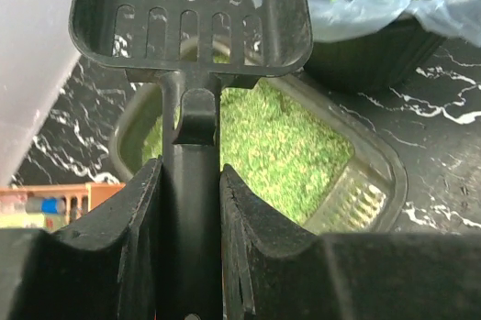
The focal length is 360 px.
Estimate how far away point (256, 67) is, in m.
0.14
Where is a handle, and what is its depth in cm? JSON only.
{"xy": [188, 264], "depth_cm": 11.1}
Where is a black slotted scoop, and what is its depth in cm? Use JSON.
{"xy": [188, 282], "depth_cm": 10.9}
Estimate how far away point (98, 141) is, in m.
0.63
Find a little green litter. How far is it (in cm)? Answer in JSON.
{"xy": [288, 156], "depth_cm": 49.2}
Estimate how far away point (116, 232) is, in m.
0.08
